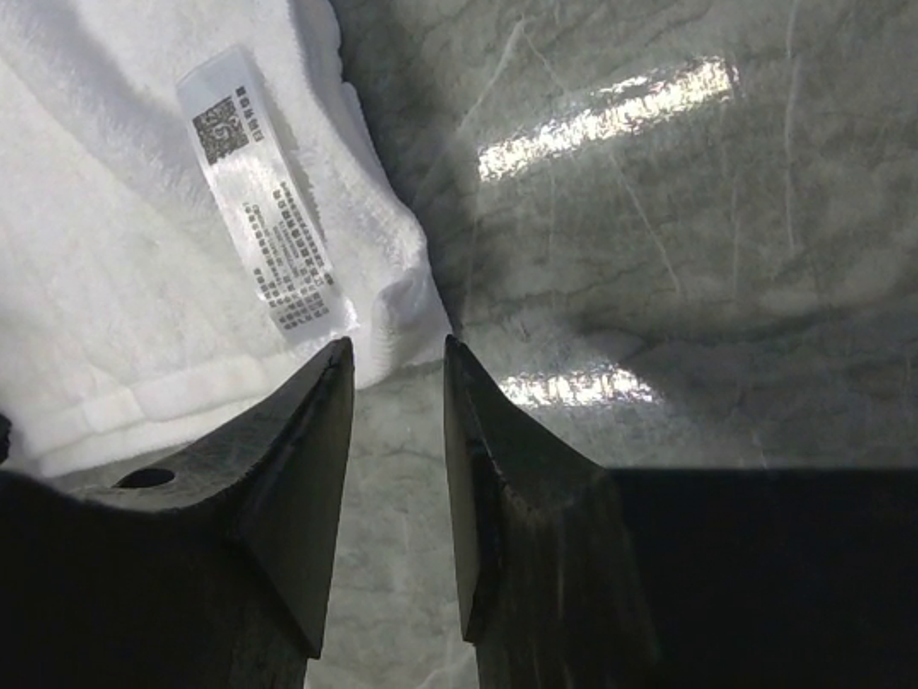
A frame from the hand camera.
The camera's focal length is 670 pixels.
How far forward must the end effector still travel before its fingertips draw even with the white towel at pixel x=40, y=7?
Approx. 14.3 centimetres.

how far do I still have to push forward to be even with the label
Approx. 5.1 centimetres.

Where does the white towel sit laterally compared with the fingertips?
Left by 13.2 centimetres.

